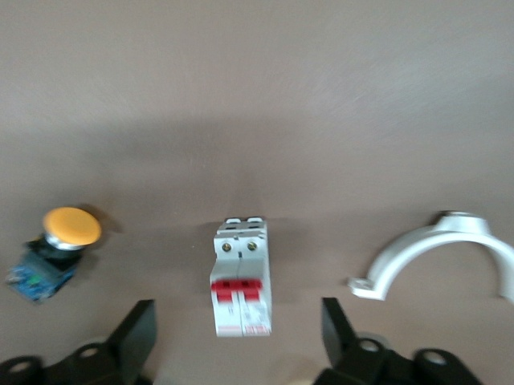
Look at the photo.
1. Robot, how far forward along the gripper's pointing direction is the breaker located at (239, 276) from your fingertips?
0.040m
